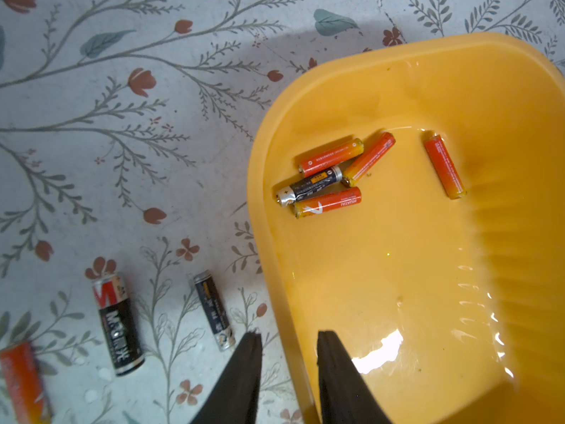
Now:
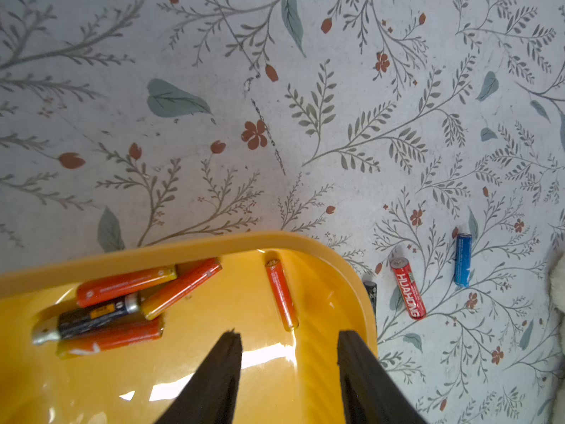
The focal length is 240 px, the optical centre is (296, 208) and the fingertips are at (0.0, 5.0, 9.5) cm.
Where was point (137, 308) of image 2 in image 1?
[342, 175]
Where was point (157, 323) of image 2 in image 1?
[359, 186]
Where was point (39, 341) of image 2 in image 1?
[282, 201]
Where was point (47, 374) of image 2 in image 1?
[288, 232]
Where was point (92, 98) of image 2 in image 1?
[281, 30]
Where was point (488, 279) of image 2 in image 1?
out of view
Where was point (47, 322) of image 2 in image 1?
[284, 189]
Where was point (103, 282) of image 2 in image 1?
[315, 152]
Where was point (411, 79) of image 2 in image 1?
out of view
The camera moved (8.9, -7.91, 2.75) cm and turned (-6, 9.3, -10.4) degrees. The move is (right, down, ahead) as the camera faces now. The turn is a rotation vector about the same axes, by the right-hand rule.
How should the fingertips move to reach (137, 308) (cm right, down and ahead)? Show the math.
In image 1: (342, 175)
Lens distortion: small
Without the rotation = (342, 175) rotated by (6, -9.3, 10.4) degrees = (311, 155)
Shift in x = 311 - 137 = 174 px
Pixels from centre = 311 - 296 = 15 px
Depth = (focal length × move right - pixels from centre × move ahead) / shift = (240 × 8.9 - 15 × 2.75) / 174 = (2136 - 41.25) / 174 = 2094.75 / 174 = 12.0 cm
Right of the camera ≈ -7.9 cm
Down from the camera ≈ 4.7 cm
From the fingertips = (right, down, depth) - fingertips = (-7.9, 4.7, 12.0) - (0.0, 5.0, 9.5) = (-7.9, -0.3, 2.5) cm
Between the fingers? no
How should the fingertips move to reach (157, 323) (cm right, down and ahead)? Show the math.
In image 1: (359, 186)
Lens distortion: small
Without the rotation = (359, 186) rotated by (6, -9.3, 10.4) degrees = (325, 170)
Shift in x = 325 - 157 = 168 px
Pixels from centre = 325 - 296 = 29 px
Depth = (focal length × move right - pixels from centre × move ahead) / shift = (240 × 8.9 - 29 × 2.75) / 168 = (2136 - 79.75) / 168 = 2056.25 / 168 = 12.2 cm
Right of the camera ≈ -7.0 cm
Down from the camera ≈ 5.5 cm
From the fingertips = (right, down, depth) - fingertips = (-7.0, 5.5, 12.2) - (0.0, 5.0, 9.5) = (-7.0, 0.5, 2.7) cm
Between the fingers? no
